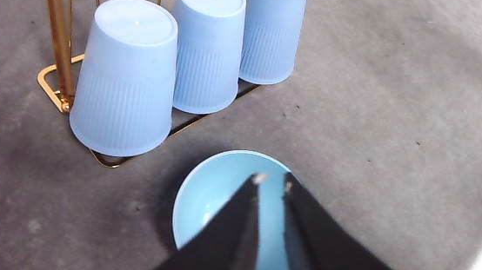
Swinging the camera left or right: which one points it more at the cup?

left

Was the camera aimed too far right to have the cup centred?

yes

